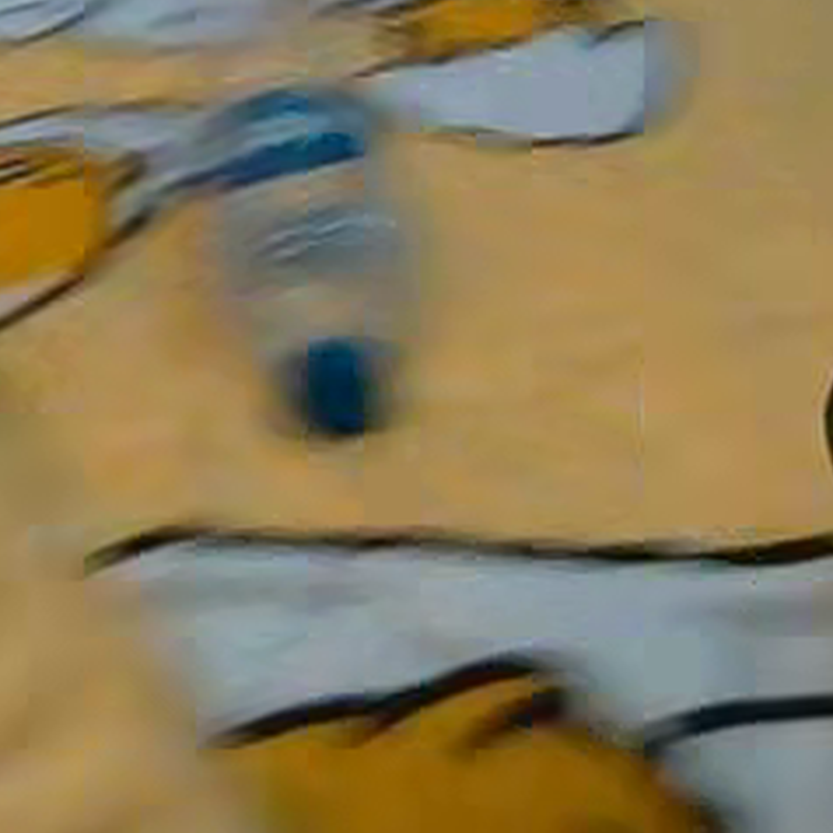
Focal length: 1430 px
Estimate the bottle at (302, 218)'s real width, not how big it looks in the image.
0.052 metres or so.
